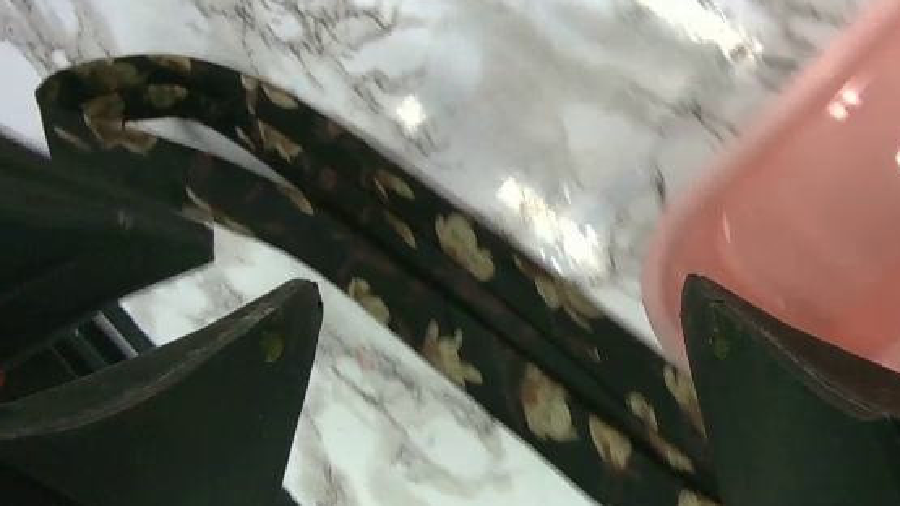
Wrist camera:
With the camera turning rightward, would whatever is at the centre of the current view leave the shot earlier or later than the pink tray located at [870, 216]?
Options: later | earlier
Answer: earlier
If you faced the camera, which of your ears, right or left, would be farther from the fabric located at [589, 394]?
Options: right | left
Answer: right
